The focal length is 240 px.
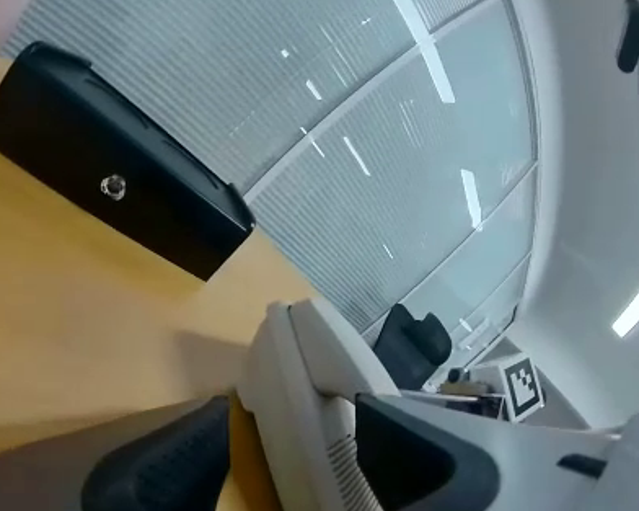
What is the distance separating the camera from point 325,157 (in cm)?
83.5

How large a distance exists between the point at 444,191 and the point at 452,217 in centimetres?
20.2

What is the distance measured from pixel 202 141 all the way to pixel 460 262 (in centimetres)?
160.7

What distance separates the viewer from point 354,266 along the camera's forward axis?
1155mm

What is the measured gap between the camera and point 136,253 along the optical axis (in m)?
0.17

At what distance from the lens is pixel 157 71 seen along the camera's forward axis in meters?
0.50

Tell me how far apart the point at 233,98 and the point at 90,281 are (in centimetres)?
70.3

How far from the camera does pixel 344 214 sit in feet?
3.23

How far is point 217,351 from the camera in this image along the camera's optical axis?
16.8cm

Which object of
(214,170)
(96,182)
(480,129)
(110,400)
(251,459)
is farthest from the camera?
(480,129)

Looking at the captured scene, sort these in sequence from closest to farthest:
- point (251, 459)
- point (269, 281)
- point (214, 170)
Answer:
1. point (251, 459)
2. point (269, 281)
3. point (214, 170)

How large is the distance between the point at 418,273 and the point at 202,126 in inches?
50.45

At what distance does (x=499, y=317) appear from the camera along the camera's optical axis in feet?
8.81

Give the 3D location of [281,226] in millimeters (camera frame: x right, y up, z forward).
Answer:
(-139, 109, 893)

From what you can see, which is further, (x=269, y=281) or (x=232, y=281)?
(x=269, y=281)

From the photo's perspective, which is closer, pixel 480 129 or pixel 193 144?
pixel 193 144

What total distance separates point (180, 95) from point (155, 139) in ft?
1.68

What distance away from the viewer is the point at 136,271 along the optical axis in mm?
153

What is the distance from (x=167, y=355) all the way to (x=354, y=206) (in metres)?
0.93

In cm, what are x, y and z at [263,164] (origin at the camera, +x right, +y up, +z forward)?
(-17.6, 29.6, 76.1)

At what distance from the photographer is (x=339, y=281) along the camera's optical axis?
1164 mm

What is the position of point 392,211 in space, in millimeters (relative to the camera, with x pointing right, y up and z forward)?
(321, 197, 1079)
